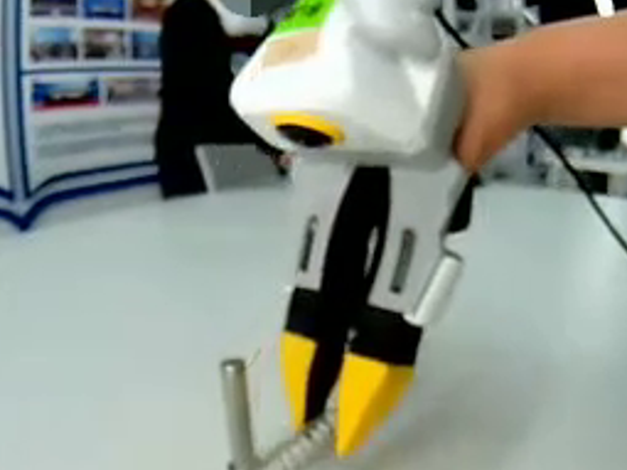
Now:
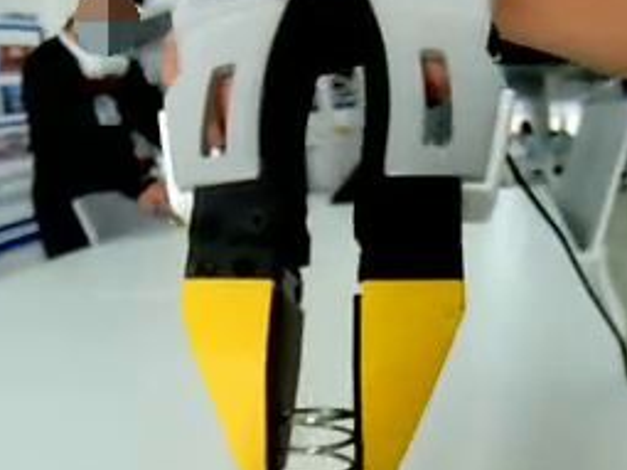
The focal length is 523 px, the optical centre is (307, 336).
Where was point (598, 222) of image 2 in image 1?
out of view
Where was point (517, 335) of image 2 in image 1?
[604, 327]
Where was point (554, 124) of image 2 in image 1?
out of view
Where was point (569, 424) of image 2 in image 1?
out of view
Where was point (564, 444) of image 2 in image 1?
out of view
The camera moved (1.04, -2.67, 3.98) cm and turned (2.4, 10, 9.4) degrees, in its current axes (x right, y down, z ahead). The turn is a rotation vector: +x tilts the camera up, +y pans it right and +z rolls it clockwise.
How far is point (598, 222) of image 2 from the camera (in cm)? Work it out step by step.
Match in image 1: out of view, so can't triangulate
Depth by eye ≈ 88.9 cm
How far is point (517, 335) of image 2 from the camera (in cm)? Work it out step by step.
Match in image 1: (604, 327)
Lens distortion: too large to triangulate
Depth by eye ≈ 41.5 cm
